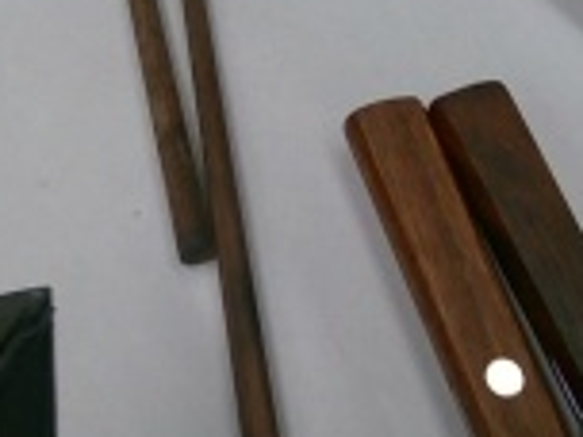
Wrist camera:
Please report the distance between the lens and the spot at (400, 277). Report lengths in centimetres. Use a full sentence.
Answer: Judging by eye, the spot at (400, 277) is 15.6 cm from the camera.
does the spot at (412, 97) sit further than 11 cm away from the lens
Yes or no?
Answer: Yes
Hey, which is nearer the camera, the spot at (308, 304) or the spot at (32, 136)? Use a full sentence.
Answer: Between the spot at (32, 136) and the spot at (308, 304), the nearer to the camera turns out to be the spot at (308, 304).
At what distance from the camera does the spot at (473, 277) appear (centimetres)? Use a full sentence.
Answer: The spot at (473, 277) sits 14.5 cm from the camera.
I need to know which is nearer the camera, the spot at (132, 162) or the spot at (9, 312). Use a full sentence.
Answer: Between the spot at (132, 162) and the spot at (9, 312), the one closer to the camera is the spot at (9, 312).
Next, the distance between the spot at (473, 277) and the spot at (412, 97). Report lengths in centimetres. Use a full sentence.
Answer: The distance from the spot at (473, 277) to the spot at (412, 97) is 4.0 cm.
